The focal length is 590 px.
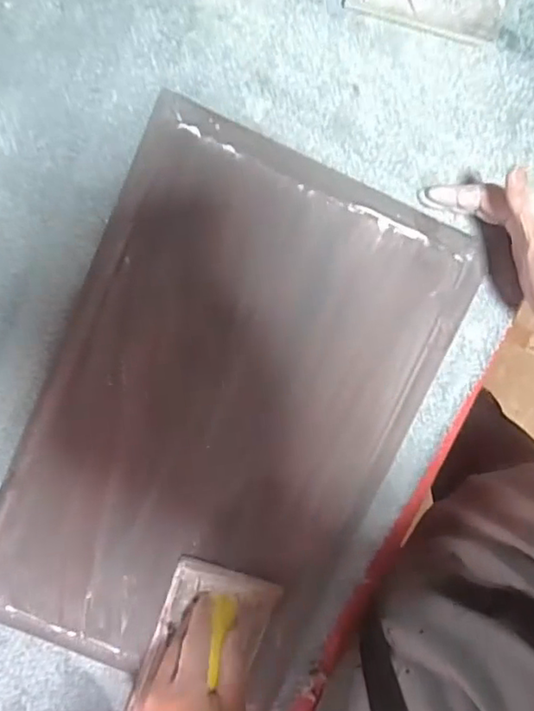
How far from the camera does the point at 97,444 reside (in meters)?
0.510

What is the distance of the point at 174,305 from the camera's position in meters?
0.504

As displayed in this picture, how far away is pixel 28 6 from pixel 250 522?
1.537ft

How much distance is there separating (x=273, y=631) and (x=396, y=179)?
424 millimetres

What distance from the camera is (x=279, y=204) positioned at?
1.632 feet

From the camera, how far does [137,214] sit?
1.638 feet

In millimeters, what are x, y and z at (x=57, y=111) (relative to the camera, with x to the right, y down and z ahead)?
(-174, -202, 507)

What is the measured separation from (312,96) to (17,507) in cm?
44.0

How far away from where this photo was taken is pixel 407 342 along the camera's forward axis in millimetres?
509

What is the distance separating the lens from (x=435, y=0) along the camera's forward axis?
1.615 feet

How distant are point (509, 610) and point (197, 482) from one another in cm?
27.3

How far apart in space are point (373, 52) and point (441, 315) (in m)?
0.226

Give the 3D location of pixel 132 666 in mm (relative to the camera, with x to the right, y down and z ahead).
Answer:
(-124, 290, 531)

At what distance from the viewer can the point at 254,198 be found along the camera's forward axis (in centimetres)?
49.6

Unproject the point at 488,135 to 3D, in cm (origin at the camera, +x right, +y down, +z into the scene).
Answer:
(19.0, -18.6, 50.9)

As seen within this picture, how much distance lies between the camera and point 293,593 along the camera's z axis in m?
0.533

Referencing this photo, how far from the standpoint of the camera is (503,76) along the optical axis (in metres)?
0.506

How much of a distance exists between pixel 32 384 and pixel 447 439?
1.237 feet
